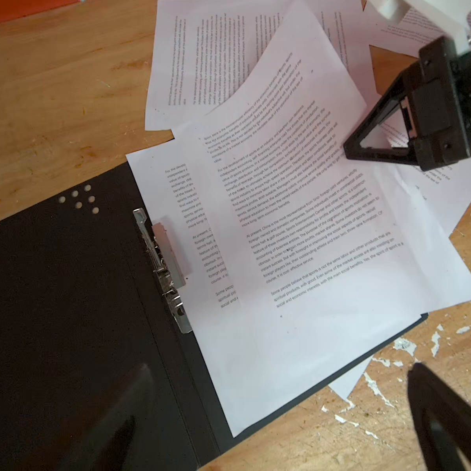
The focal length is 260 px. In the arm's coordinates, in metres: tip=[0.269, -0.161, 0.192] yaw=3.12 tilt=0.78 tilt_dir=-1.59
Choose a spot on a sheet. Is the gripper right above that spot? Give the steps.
Sheet: at (214, 36)
Going straight down, the gripper lands at: (273, 340)
Gap right in the image: about -0.082 m
Gap up in the image: about 0.374 m
Image right, in the arm's axes = (cos(yaw), sin(yaw)) = (cos(3.12), sin(3.12)) = (-1.000, 0.022)
Image up, in the arm's axes = (-sin(yaw), cos(yaw)) = (-0.022, -1.000)
Move = gap right * image right + gap up * image up = -0.082 * (-1.000, 0.022) + 0.374 * (-0.022, -1.000) = (0.074, -0.376) m
Target = tip + move = (0.269, -0.161) + (0.074, -0.376) = (0.343, -0.537) m
Length of the move = sqrt(0.074^2 + (-0.376)^2) = 0.383 m
Lined up (within 0.02 m)? 0.383 >= 0.02, so no
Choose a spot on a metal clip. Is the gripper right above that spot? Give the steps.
Metal clip: at (170, 293)
Going straight down, the gripper lands at: (273, 340)
Gap right in the image: about -0.109 m
Gap up in the image: about 0.044 m
Image right, in the arm's axes = (cos(yaw), sin(yaw)) = (cos(3.12), sin(3.12)) = (-1.000, 0.022)
Image up, in the arm's axes = (-sin(yaw), cos(yaw)) = (-0.022, -1.000)
Move = gap right * image right + gap up * image up = -0.109 * (-1.000, 0.022) + 0.044 * (-0.022, -1.000) = (0.108, -0.046) m
Target = tip + move = (0.269, -0.161) + (0.108, -0.046) = (0.377, -0.207) m
Length of the move = sqrt(0.108^2 + (-0.046)^2) = 0.117 m
Lined up (within 0.02 m)? 0.117 >= 0.02, so no
